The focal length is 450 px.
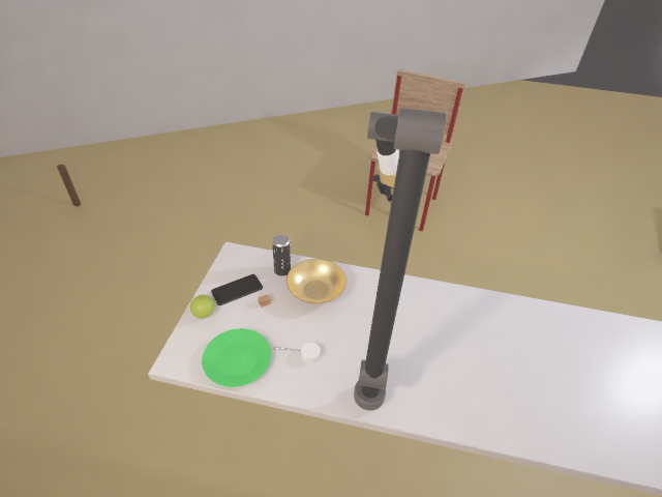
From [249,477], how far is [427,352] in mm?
1041

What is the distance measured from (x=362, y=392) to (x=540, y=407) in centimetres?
45.4

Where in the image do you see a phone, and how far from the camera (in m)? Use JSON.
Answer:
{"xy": [236, 289], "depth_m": 1.378}

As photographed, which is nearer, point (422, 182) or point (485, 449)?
point (422, 182)

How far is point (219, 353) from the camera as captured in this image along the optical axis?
3.981 feet

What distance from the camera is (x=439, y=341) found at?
1.278 meters

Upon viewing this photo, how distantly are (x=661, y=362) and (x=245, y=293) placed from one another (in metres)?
1.191

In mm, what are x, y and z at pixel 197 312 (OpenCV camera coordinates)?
(-373, 177, 1262)

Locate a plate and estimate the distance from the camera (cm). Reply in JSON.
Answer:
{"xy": [236, 357], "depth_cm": 120.7}

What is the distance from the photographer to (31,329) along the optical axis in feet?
7.544

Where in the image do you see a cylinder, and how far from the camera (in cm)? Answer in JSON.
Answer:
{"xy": [310, 353], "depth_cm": 120.1}

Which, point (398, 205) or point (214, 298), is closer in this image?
point (398, 205)

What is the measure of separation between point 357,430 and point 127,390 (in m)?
1.060

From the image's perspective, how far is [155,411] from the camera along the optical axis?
2.009 m

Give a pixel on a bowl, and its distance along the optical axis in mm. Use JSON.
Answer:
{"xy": [316, 281], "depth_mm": 1422}

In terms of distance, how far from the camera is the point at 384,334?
938 mm

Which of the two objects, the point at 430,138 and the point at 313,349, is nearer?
the point at 430,138

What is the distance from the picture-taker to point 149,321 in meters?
2.367

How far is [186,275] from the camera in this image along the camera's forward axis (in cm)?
261.5

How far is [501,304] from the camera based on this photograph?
1.386 metres

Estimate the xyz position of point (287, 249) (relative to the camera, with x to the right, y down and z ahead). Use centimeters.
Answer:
(-13.2, 0.2, 136.3)
